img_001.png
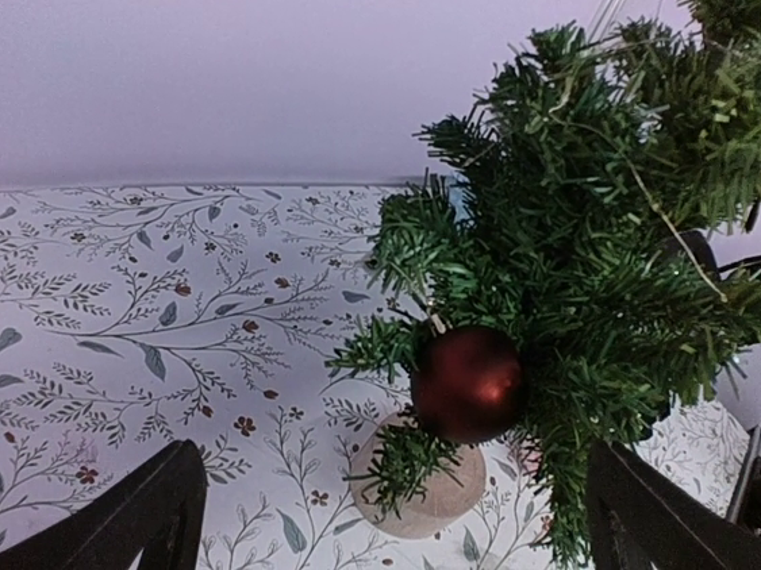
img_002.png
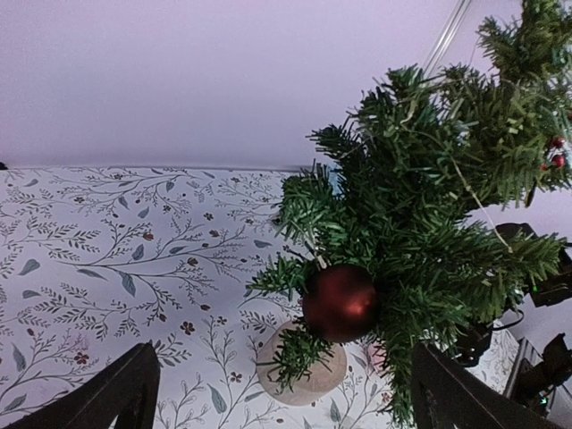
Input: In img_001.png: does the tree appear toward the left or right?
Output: Right
